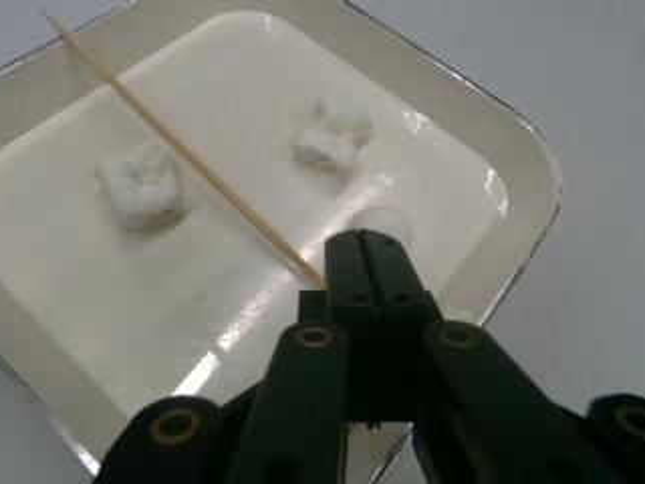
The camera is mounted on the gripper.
Question: How much distance separates the camera from point [488, 249]? Tell me briefly.
Answer: Approximately 13.9 cm.

Question: quick q: point [484, 148] under 9 cm from the cam? (yes/no)
Answer: no

Question: Say the depth of point [259, 277]. Tell me briefly.
Answer: Roughly 12.6 cm.

